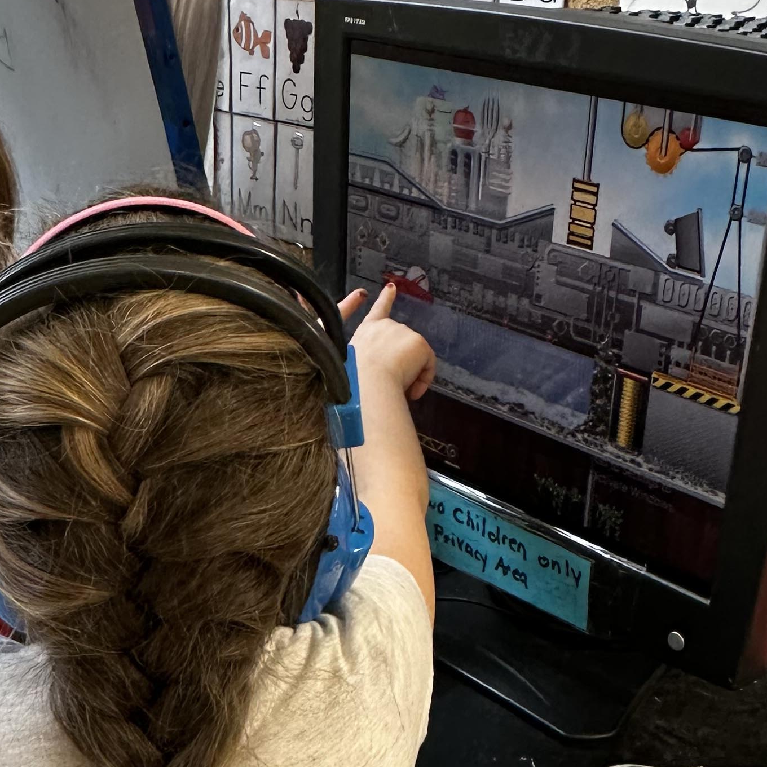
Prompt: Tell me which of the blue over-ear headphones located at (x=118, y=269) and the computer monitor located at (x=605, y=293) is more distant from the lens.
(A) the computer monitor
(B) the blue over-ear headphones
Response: A

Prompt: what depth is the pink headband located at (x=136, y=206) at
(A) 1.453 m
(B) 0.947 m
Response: B

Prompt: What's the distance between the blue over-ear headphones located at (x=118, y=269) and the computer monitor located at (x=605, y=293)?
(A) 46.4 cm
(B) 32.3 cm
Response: B

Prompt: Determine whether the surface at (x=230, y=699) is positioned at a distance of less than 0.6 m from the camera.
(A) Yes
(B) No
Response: B

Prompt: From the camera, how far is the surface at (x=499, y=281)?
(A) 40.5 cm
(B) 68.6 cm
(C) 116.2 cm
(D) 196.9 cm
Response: C

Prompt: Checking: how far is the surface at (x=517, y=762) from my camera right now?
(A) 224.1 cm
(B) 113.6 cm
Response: B

